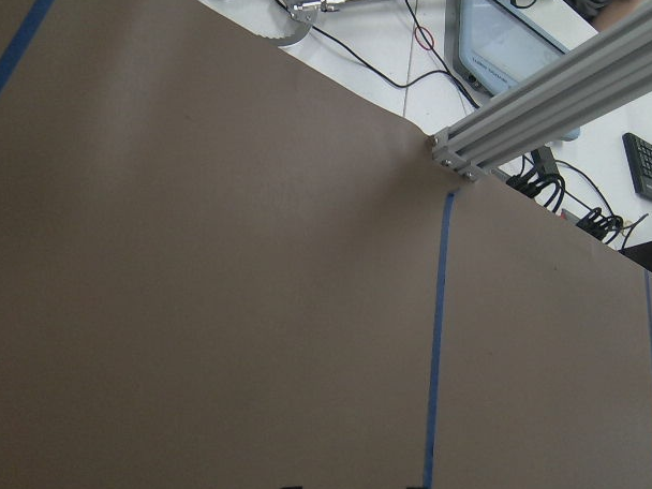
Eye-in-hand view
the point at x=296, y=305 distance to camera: 37.1 cm
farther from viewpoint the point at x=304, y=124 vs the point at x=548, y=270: the point at x=548, y=270
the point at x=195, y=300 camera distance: 32.5 cm
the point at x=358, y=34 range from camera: 71.9 cm
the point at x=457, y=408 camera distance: 44.1 cm
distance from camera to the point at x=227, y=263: 34.6 cm
